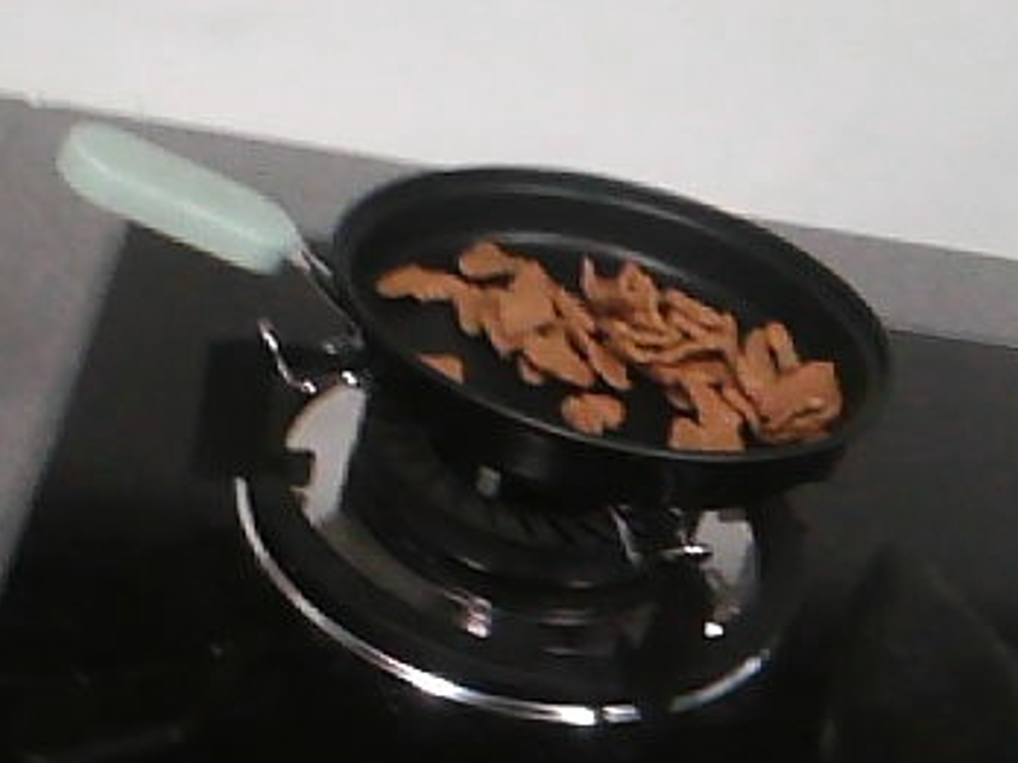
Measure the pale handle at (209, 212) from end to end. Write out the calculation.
Real size ≈ 6.6 cm
Opposite edges: (61, 147), (299, 252)
Size in the image = √((299 − 61)² + (252 − 147)²) = 260 px
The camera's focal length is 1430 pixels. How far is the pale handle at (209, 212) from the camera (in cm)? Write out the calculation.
Depth = focal length × real size / size in the image = 1430 × 6.6 / 260 = 36.3 cm
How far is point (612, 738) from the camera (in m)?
0.385
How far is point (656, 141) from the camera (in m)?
0.685
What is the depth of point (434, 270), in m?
0.457
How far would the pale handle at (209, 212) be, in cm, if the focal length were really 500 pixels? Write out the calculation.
Depth = focal length × real size / size in the image = 500 × 6.6 / 260 = 12.7 cm
